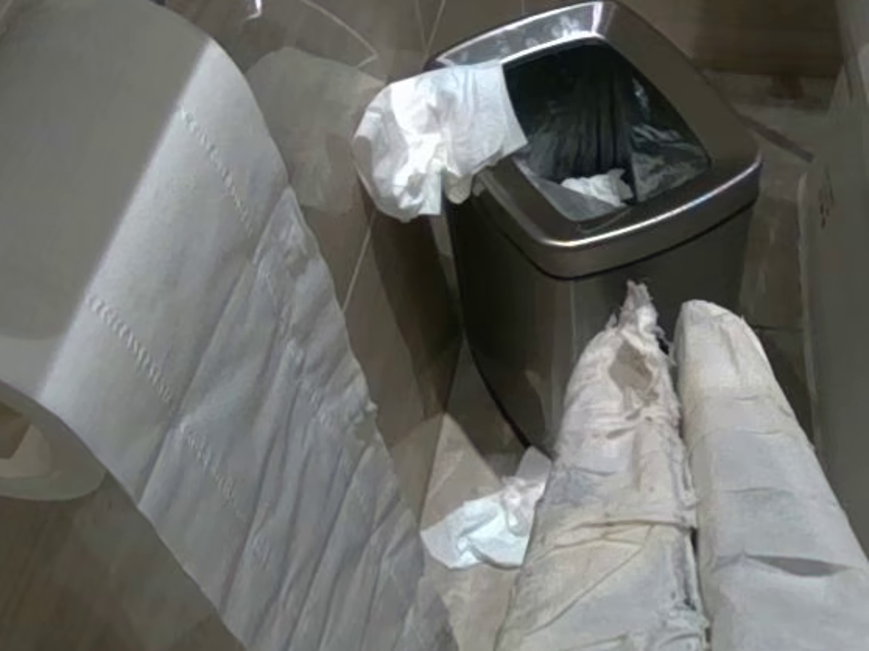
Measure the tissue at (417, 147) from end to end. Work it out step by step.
Physical span ≈ 10.8 cm
Opposite edges: (357, 168), (514, 114)
Apparent span = √((514 - 357)² + (168 - 114)²) = 166 px
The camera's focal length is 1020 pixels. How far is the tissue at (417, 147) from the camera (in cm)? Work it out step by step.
Depth = focal length · physical span / apparent span = 1020 · 10.8 / 166 = 66.4 cm
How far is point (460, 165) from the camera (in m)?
0.67
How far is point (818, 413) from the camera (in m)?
0.89
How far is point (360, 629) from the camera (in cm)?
39.4
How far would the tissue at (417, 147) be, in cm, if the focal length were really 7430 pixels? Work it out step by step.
Depth = focal length · physical span / apparent span = 7430 · 10.8 / 166 = 483.4 cm
